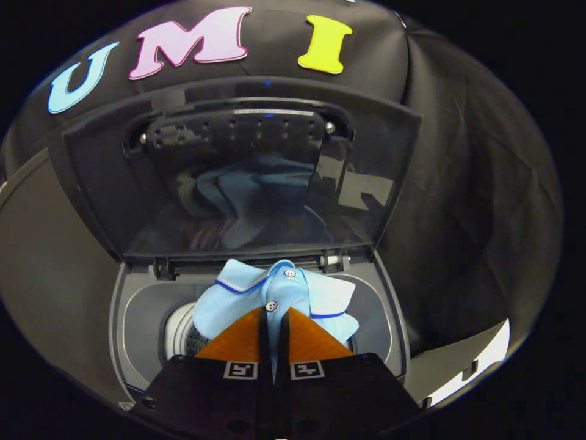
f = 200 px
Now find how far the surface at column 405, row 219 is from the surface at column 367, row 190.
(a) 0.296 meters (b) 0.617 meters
b
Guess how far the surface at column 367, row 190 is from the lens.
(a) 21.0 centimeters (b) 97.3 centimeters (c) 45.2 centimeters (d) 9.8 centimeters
a
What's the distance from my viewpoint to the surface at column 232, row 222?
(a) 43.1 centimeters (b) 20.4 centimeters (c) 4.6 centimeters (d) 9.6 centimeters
b
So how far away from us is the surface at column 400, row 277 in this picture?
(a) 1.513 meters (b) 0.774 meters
b
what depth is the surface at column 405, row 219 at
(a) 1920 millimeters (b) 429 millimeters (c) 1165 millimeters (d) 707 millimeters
d
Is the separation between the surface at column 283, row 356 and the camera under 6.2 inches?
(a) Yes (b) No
a
